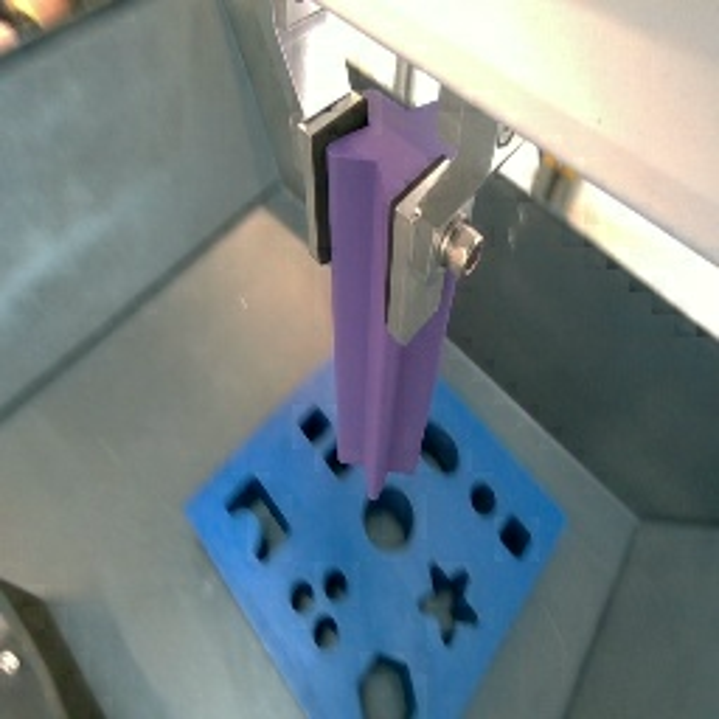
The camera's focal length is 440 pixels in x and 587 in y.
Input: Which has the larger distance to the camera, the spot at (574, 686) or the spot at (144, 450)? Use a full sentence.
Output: Between the spot at (144, 450) and the spot at (574, 686), the one that lies farther from the camera is the spot at (144, 450).
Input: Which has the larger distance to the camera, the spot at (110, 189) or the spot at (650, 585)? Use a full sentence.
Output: Between the spot at (650, 585) and the spot at (110, 189), the one that lies farther from the camera is the spot at (110, 189).
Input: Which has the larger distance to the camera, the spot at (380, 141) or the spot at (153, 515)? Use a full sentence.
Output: Between the spot at (153, 515) and the spot at (380, 141), the one that lies farther from the camera is the spot at (153, 515).
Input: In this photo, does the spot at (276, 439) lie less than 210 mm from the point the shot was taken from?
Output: No
